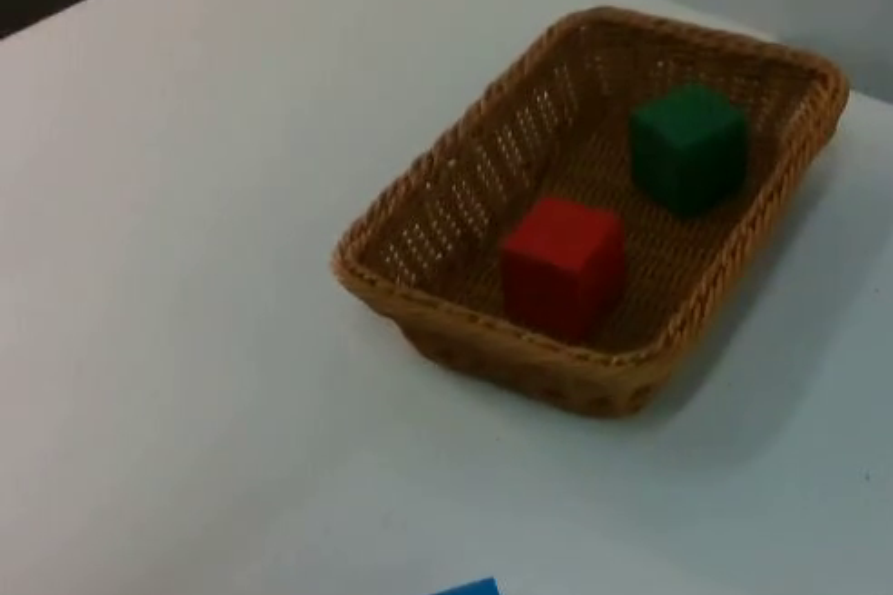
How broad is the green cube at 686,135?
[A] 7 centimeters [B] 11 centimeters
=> A
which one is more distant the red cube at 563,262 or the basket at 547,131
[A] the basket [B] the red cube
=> A
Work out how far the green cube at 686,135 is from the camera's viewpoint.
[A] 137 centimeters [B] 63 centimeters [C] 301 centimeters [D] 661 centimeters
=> B
